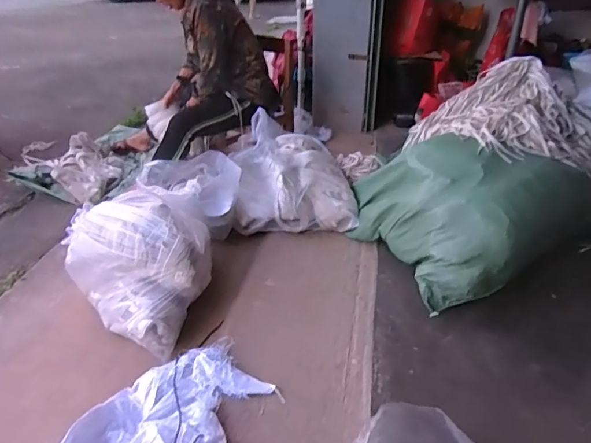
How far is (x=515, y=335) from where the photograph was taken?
1.185m

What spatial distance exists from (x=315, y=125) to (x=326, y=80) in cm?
24.9

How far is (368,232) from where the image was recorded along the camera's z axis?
1.509 metres

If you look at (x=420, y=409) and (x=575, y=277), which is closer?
(x=420, y=409)

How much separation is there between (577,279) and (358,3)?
1.590 metres

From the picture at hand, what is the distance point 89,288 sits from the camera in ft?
4.244

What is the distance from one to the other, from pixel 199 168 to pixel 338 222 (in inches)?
23.00

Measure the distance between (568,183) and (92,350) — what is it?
1.398m

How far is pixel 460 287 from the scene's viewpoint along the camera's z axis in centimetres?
118.1

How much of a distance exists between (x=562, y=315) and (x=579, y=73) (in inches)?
38.85

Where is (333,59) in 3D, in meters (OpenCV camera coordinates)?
(0.205, -0.862, 2.396)

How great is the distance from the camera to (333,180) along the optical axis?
163.3 centimetres

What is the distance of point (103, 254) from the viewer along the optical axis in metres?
1.261

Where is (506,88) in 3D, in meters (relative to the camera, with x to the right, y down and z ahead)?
(0.716, -0.451, 1.526)

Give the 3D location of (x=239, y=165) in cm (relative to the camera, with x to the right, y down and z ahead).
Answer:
(-22.8, -22.8, 182.0)

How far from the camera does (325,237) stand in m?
1.632

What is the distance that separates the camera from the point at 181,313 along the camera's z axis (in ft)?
3.967

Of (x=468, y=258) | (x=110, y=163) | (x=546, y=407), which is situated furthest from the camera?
(x=110, y=163)

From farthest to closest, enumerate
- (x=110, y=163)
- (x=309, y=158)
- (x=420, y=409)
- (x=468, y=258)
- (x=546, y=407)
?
(x=110, y=163) > (x=309, y=158) > (x=468, y=258) > (x=546, y=407) > (x=420, y=409)

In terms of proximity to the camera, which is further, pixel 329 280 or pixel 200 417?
pixel 329 280

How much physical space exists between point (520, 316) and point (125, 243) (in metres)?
1.101

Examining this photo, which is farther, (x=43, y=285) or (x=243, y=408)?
(x=43, y=285)

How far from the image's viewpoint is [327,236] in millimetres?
1634
